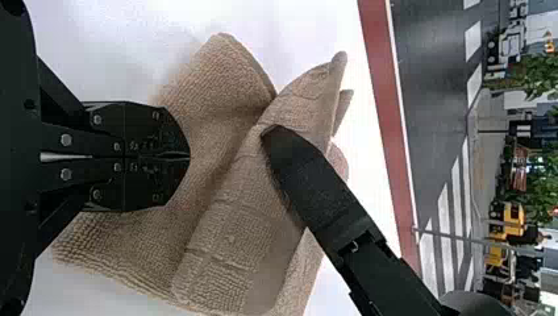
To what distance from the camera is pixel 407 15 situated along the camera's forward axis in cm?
263.9
